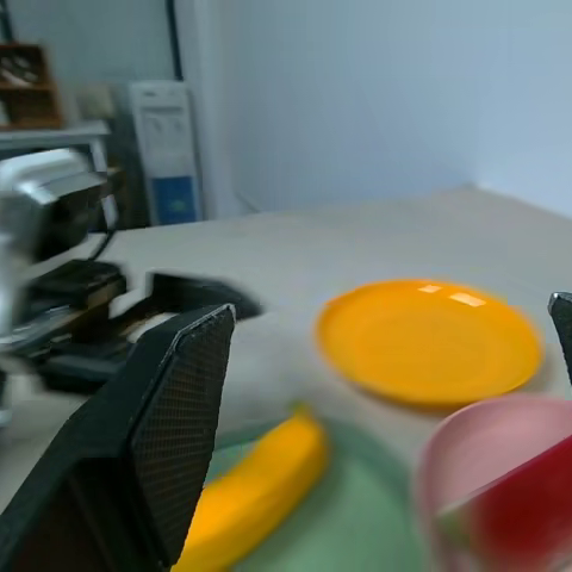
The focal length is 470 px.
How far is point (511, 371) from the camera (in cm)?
38.0
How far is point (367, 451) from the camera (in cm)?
30.4
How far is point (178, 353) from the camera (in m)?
0.07
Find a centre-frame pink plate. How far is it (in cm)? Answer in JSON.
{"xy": [489, 437], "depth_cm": 30.7}
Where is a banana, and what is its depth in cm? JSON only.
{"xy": [242, 507], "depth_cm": 22.8}
